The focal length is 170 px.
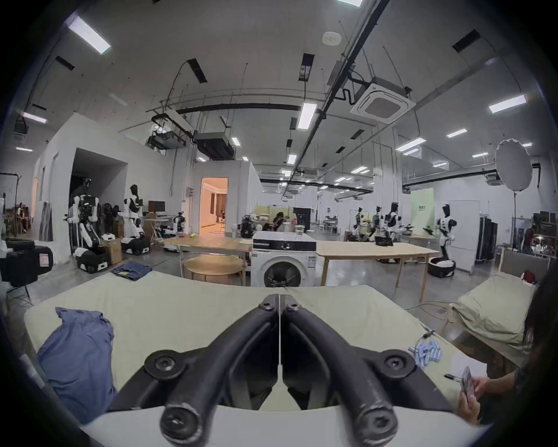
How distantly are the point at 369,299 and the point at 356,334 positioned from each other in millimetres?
389

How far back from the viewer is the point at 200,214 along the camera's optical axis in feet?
20.540

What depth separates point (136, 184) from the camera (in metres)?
3.734

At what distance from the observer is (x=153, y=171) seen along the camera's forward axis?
441.2 cm

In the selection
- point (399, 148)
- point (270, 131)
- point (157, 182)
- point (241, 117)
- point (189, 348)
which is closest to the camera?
point (189, 348)

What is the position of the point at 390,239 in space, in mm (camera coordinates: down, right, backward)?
(227, 1551, -1962)

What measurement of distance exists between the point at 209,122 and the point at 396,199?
344.72 inches

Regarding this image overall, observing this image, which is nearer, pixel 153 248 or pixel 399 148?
pixel 153 248

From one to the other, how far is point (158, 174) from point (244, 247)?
547.0 cm

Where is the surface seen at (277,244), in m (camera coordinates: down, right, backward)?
(0.182, -0.010, -1.433)

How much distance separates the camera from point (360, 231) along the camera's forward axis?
19.996 ft

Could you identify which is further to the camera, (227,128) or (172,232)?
(227,128)

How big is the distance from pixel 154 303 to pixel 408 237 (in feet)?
17.111

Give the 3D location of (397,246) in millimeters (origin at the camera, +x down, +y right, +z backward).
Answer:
(321, 1638, -1892)

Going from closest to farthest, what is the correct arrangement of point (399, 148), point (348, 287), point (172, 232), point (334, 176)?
point (348, 287)
point (172, 232)
point (399, 148)
point (334, 176)

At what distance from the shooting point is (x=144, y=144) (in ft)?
13.259

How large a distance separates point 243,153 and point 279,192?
2977 mm

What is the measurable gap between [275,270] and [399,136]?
8451 mm

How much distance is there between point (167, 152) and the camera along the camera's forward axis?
5188mm

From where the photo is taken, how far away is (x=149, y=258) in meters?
2.715

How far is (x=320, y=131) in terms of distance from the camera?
6901 mm

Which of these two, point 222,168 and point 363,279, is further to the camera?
point 222,168

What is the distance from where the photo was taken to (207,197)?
6.598 meters
